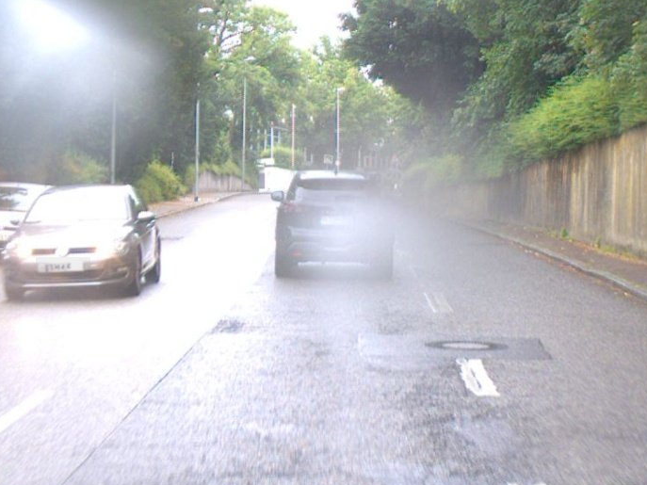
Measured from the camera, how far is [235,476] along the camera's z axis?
771 cm

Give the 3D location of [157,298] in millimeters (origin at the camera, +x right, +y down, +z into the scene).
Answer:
(-2075, 664, 19093)

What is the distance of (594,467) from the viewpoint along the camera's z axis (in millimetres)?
8230

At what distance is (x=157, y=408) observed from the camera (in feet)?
32.9

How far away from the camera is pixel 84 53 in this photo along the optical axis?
137ft

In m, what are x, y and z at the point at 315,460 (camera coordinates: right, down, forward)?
(-0.04, 1.11, 8.21)

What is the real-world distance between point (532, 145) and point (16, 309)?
26.8 meters

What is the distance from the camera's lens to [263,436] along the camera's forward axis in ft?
29.4

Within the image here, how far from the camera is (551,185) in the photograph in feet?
133

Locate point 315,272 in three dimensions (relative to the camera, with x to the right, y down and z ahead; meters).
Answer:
(-0.14, 0.44, 23.39)

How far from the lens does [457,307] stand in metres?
18.0

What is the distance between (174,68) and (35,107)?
96.0 feet

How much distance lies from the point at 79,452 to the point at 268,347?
17.4 feet

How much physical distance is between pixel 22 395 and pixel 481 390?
3.29 m

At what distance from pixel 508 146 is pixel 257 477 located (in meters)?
39.3

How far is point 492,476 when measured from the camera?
796 cm

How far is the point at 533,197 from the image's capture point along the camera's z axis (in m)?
44.3
